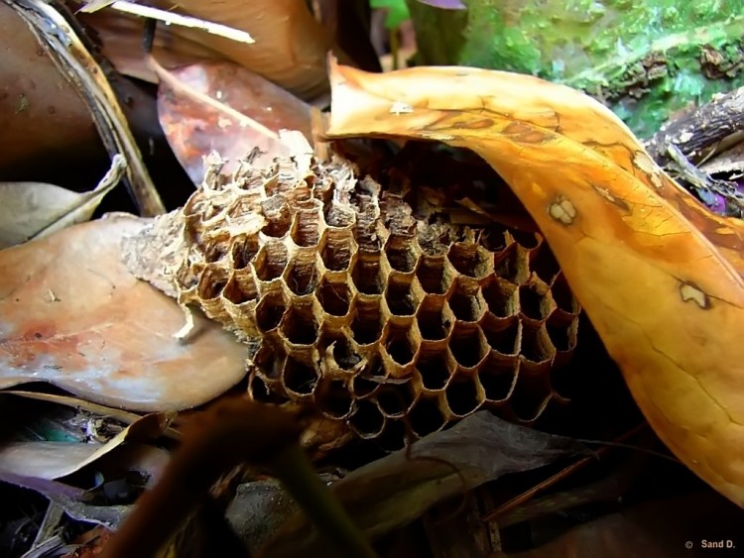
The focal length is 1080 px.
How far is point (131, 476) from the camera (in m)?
0.164
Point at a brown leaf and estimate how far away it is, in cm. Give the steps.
Position in the image: (223, 126)
Edges: (158, 112), (309, 118)
Size in pixels = sqrt((309 - 158)**2 + (118 - 112)**2) = 151 px
True size ~ 2.7 cm
Depth = focal length * true size / size in pixels = 1080 * 2.7 / 151 = 19.3 cm
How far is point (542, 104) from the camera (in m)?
0.166
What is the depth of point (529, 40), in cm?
19.8
